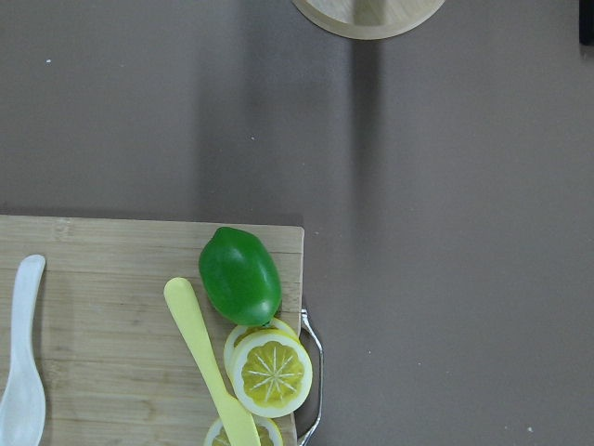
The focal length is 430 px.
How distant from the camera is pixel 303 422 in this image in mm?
334

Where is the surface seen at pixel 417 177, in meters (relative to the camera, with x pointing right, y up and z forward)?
(0.094, 0.035, 0.340)

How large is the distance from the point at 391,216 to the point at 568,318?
0.158 m

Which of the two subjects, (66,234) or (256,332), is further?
(66,234)

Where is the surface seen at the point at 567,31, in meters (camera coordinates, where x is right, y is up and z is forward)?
(0.215, 0.152, 0.341)

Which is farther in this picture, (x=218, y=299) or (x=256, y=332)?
(x=256, y=332)

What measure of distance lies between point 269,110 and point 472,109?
16.2 cm

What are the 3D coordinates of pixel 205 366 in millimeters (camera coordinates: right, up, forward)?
(-68, -106, 314)

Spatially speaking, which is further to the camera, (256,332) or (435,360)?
(435,360)

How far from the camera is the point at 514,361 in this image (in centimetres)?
33.2

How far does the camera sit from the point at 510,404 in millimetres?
331

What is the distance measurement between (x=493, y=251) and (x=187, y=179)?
248mm

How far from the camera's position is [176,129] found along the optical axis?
0.347 m

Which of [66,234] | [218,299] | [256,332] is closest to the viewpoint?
[218,299]

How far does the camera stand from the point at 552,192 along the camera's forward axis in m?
0.336

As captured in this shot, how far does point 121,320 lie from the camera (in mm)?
326

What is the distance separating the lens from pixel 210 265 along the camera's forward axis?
283 millimetres

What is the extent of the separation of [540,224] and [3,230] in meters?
0.419

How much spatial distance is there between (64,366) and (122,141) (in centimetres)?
18.0

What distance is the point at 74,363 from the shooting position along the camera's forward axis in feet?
1.067

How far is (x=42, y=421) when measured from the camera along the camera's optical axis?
314 millimetres

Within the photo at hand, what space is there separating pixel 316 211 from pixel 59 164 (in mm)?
212

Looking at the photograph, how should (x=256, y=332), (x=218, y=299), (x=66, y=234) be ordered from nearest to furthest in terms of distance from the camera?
(x=218, y=299), (x=256, y=332), (x=66, y=234)
